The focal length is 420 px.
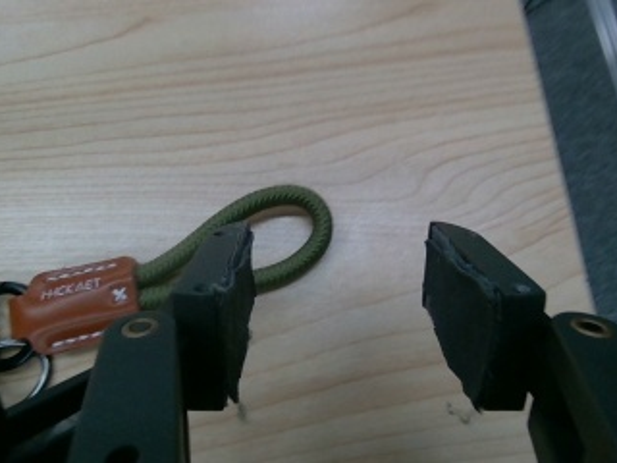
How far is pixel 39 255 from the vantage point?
5.50 inches

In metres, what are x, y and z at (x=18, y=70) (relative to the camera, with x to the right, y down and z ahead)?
(-0.109, -0.061, 0.156)

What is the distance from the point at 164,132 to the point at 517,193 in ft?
0.423

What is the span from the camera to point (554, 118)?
88.6 cm

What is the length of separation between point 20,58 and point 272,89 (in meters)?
0.097

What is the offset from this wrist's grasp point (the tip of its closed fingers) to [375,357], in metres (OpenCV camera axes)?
(0.013, 0.034, 0.023)

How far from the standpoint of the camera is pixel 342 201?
147 mm

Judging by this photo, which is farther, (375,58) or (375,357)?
(375,58)

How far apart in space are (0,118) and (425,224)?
0.518 ft

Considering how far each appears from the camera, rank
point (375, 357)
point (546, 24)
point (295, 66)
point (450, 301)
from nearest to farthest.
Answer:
point (450, 301), point (375, 357), point (295, 66), point (546, 24)

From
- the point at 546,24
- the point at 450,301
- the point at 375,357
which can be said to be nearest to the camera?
the point at 450,301

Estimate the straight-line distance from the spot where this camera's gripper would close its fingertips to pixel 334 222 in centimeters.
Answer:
3.4

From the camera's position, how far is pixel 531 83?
0.527 feet

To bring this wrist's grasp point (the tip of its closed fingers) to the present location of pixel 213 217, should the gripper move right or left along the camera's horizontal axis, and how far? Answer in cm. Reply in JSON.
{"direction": "left", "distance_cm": 4.0}

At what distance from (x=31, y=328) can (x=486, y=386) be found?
0.123 metres

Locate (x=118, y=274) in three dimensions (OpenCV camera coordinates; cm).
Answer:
(-5.8, 1.3, 12.7)

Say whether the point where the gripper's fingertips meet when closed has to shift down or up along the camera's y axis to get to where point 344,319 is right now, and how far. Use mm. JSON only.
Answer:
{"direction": "down", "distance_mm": 22}

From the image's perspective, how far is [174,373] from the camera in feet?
0.193

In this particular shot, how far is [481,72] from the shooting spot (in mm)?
161

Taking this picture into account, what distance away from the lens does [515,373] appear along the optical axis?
7.3cm

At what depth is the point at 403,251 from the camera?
14.4 centimetres

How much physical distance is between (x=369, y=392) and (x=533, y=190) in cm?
9.2

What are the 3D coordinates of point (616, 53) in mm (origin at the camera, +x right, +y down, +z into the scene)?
(683, -396, 928)

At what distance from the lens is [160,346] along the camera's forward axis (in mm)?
64

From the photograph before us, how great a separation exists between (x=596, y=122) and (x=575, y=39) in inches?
8.05

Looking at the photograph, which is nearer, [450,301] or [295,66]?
[450,301]
